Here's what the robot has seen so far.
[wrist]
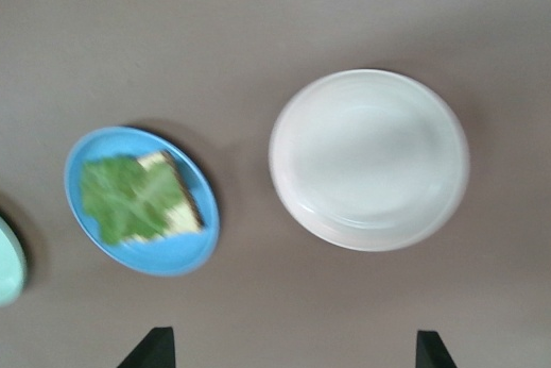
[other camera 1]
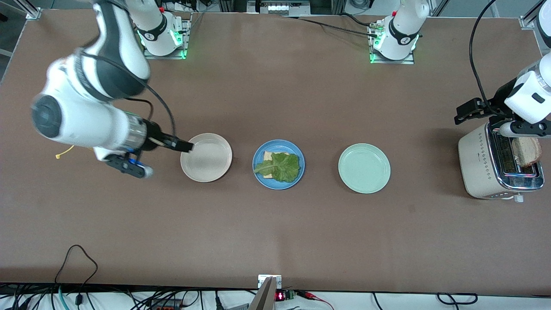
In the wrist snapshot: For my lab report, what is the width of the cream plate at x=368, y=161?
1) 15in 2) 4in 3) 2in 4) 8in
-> 4
